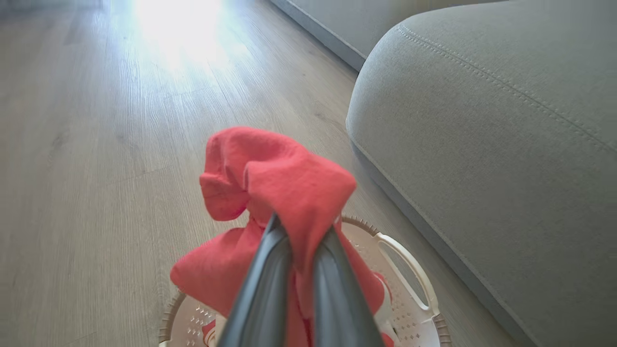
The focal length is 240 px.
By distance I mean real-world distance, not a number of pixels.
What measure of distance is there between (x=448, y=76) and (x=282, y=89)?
0.602 meters

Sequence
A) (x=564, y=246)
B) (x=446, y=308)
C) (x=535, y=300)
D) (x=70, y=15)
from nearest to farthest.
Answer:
(x=564, y=246)
(x=535, y=300)
(x=446, y=308)
(x=70, y=15)

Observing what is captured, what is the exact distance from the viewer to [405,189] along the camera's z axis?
41.2 cm

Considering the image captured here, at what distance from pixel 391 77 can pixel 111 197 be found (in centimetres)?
63.3

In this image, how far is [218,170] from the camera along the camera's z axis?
0.136 meters

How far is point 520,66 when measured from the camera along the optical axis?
10.34 inches

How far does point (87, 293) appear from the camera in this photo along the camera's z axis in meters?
0.397

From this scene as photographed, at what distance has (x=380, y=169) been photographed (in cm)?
45.3

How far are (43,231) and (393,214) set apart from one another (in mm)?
748

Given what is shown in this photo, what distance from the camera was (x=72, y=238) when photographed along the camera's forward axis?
1.501 ft

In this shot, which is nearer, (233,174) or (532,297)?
(233,174)

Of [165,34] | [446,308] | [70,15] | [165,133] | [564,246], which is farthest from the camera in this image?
[70,15]

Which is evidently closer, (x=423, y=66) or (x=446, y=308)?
(x=423, y=66)

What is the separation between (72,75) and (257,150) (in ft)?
3.826

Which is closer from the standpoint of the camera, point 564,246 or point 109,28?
point 564,246

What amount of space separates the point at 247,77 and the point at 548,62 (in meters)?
0.813

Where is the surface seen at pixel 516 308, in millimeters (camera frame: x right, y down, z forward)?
(280, 190, 296)

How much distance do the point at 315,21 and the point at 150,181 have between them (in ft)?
2.770

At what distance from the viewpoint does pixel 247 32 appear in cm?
112.6

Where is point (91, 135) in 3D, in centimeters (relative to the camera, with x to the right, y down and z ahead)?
(-60.7, -8.9, 64.6)

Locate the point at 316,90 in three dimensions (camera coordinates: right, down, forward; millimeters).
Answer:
(38, -269, 830)

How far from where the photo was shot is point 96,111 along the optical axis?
71.5 centimetres

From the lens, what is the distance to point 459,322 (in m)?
0.397
